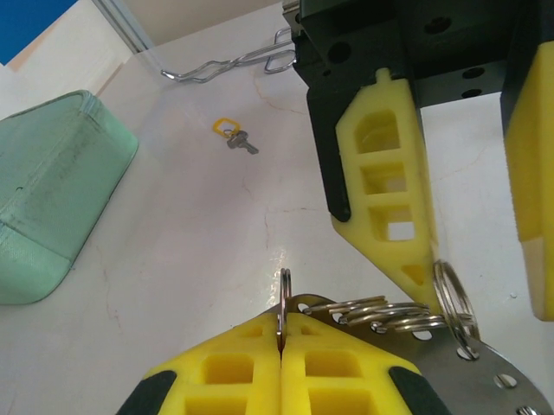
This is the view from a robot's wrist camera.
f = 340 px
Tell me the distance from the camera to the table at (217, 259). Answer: Roughly 289 millimeters.
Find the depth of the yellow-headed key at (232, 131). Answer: Roughly 397 millimeters.
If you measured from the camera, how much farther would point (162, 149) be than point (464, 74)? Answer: Roughly 332 millimeters.
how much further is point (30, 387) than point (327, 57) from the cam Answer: Roughly 196 millimeters.
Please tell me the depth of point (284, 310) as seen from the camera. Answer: Roughly 89 millimeters.
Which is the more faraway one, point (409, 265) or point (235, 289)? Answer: Point (235, 289).
